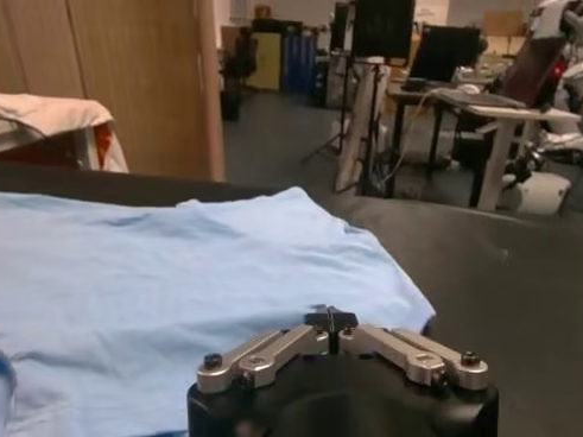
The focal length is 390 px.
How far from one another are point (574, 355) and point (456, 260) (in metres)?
0.138

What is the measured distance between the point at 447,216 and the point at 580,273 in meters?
0.158

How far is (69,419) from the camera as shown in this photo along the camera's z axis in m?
0.242

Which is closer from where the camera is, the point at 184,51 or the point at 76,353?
the point at 76,353

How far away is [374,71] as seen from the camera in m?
2.053

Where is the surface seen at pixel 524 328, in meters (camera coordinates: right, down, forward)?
(0.179, 0.084, 0.288)

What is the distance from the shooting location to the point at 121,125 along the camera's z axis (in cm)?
184.0

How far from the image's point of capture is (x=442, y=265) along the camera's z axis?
377mm

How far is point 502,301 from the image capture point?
319 millimetres

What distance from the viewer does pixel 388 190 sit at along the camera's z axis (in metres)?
2.180

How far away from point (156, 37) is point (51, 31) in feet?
1.354

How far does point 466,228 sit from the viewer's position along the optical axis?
1.439ft

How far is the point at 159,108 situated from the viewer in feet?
6.184

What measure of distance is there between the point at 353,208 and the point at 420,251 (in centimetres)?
13.5

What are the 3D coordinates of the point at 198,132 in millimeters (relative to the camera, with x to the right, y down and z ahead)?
(-467, -437, 2000)

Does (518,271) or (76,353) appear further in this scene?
(518,271)

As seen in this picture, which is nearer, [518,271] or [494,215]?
[518,271]

